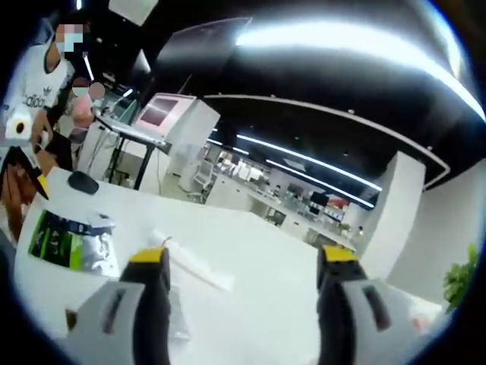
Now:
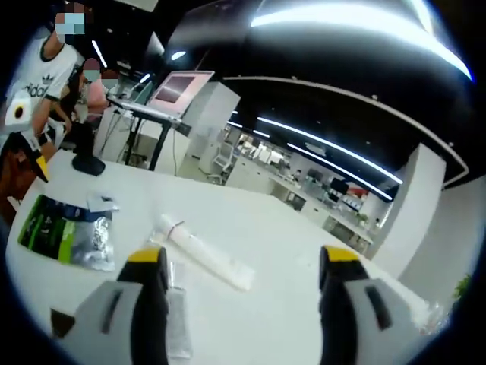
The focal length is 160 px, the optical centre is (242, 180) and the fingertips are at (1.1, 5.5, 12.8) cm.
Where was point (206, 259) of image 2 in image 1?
[194, 267]
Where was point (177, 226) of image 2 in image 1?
[167, 240]
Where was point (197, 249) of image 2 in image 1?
[185, 258]
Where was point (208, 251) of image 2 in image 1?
[195, 260]
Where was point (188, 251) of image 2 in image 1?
[178, 260]
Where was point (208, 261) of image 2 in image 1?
[195, 268]
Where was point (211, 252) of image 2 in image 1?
[197, 260]
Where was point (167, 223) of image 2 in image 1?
[158, 238]
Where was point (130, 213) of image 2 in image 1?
[125, 229]
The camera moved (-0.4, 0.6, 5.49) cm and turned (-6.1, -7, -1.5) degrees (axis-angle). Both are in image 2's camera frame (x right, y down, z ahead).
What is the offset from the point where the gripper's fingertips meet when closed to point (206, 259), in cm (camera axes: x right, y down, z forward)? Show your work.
Match in image 1: (194, 267)
Lens distortion: too large to triangulate
Depth by eye: about 23.1 cm
Right of the camera: about -5.8 cm
Down from the camera: about 12.9 cm
Offset = (right, down, depth) - fingertips = (-5.8, 12.9, 23.1) - (1.1, 5.5, 12.8) = (-6.9, 7.4, 10.3) cm
Between the fingers? no
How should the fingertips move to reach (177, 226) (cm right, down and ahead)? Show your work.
Match in image 1: (167, 240)
Lens distortion: too large to triangulate
Depth by eye: about 23.9 cm
Right of the camera: about -10.7 cm
Down from the camera: about 7.6 cm
Offset = (right, down, depth) - fingertips = (-10.7, 7.6, 23.9) - (1.1, 5.5, 12.8) = (-11.8, 2.1, 11.1) cm
Between the fingers? no
